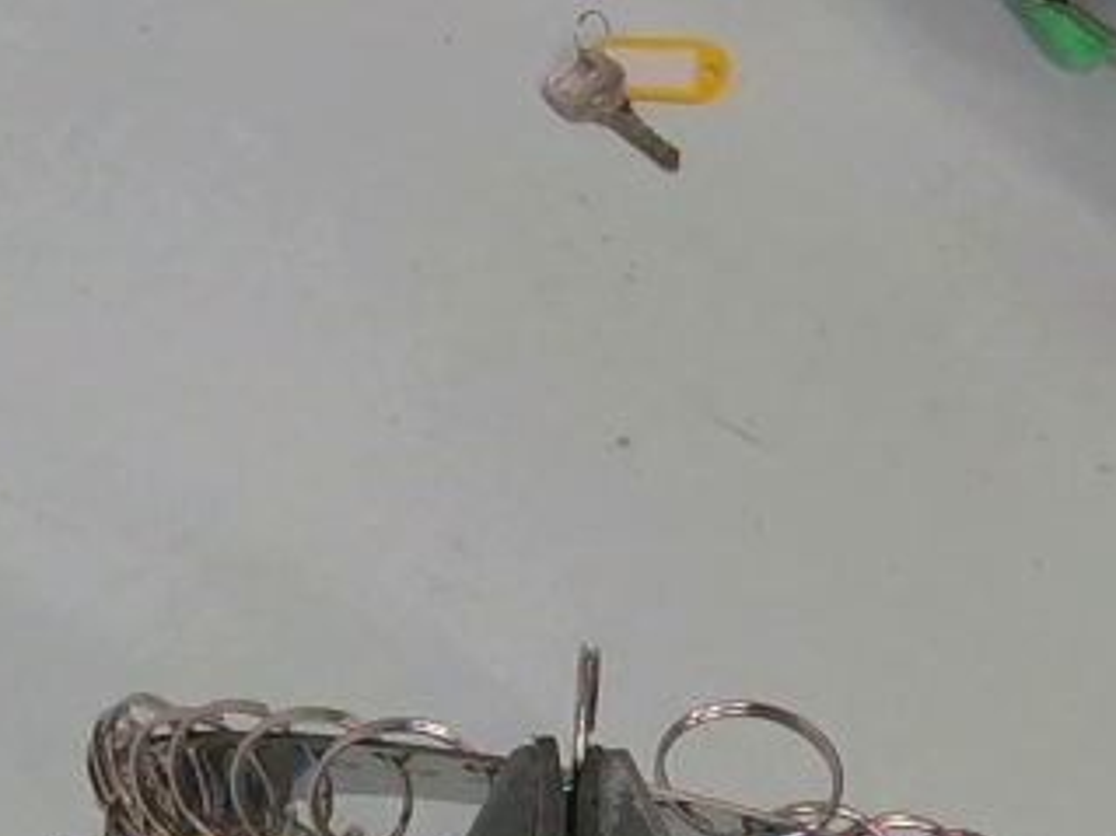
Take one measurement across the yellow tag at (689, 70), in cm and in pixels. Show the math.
True size ≈ 3.6 cm
Opposite edges: (622, 65), (730, 74)
Size in pixels = sqrt((730 - 622)^2 + (74 - 65)^2) = 108 px
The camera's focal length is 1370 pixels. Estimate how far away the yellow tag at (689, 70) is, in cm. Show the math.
Depth = focal length * true size / size in pixels = 1370 * 3.6 / 108 = 45.7 cm
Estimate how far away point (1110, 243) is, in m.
0.442
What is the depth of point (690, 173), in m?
0.443
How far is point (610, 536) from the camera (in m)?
0.396
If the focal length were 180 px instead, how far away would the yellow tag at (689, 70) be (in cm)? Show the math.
Depth = focal length * true size / size in pixels = 180 * 3.6 / 108 = 6.0 cm
